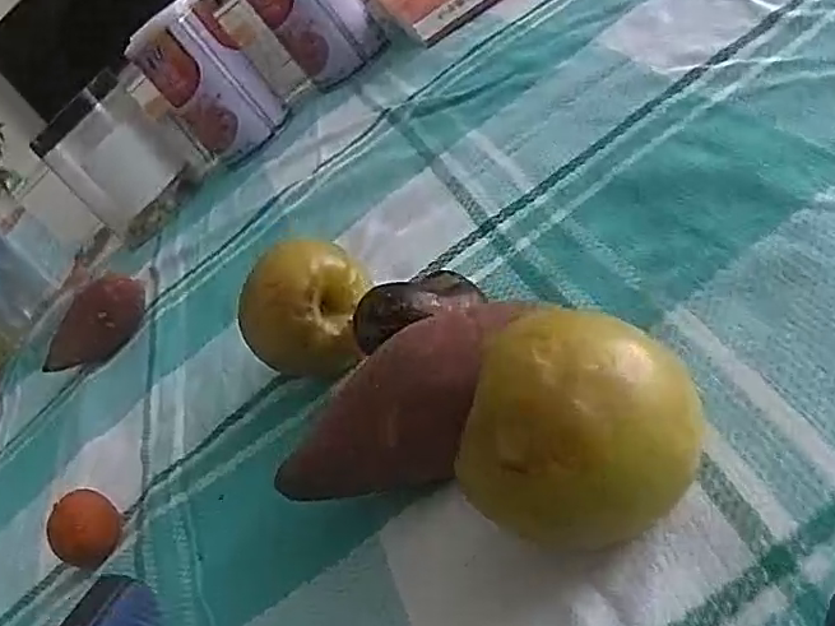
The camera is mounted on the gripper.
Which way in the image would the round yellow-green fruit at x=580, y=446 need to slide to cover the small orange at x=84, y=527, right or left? left
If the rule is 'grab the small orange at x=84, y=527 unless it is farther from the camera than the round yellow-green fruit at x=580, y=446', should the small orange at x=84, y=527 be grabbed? no
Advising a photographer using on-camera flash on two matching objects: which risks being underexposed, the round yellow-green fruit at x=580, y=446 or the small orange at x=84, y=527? the small orange
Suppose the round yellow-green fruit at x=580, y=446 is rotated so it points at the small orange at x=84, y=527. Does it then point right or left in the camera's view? left
